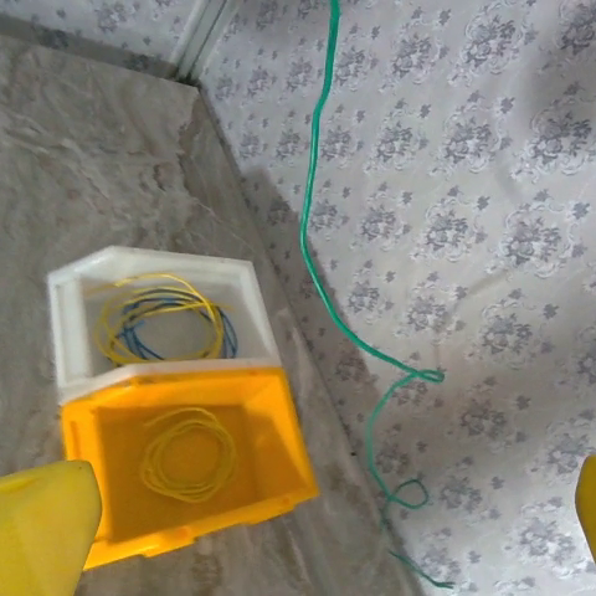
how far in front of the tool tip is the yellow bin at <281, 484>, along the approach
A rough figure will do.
approx. 26 centimeters
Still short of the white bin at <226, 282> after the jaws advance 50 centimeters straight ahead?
nope
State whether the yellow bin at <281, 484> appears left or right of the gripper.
left
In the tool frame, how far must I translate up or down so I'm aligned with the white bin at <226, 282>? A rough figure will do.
down: 13 centimeters
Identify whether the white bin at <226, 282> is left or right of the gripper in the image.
left
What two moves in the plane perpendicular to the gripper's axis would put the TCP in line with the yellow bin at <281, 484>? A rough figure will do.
left: 5 centimeters, then down: 27 centimeters
